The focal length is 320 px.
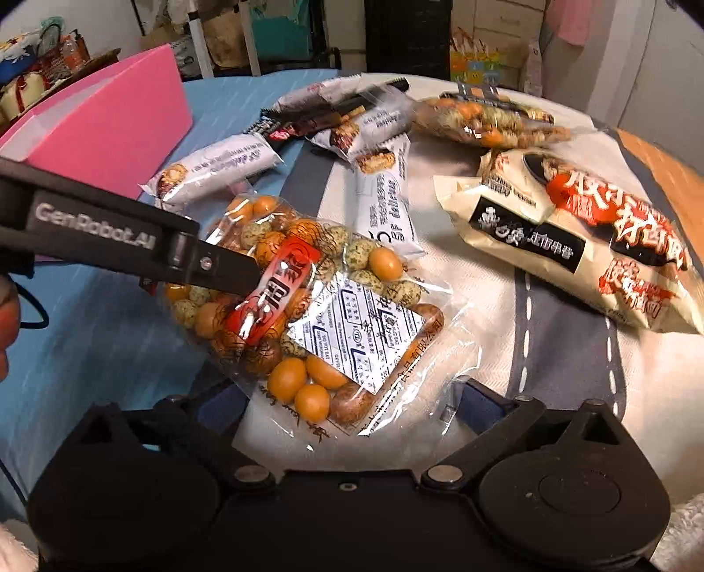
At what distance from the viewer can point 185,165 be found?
0.190 meters

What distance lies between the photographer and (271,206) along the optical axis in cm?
17.4

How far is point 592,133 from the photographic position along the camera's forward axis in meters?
0.265

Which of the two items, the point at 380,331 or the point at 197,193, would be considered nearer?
the point at 380,331

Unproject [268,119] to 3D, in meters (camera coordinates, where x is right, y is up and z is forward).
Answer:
(-0.075, 0.180, 0.273)

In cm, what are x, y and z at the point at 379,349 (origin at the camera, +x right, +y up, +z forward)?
(1.4, -1.8, 13.9)

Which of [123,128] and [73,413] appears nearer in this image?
[73,413]

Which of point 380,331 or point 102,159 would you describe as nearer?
point 380,331

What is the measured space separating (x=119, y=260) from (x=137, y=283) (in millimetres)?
154

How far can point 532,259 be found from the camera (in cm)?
14.5

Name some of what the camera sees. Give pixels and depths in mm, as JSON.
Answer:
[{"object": "nut bag", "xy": [308, 308], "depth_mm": 146}, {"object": "cream bag", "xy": [572, 238], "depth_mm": 129}]

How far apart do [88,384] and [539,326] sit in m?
0.261

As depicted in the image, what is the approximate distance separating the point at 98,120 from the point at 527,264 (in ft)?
1.007

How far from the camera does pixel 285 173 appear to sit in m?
0.236

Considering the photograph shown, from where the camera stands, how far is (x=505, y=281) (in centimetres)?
16.4

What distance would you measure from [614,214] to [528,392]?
0.101 m

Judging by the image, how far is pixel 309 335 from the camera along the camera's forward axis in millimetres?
141

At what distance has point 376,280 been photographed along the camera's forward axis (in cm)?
15.1
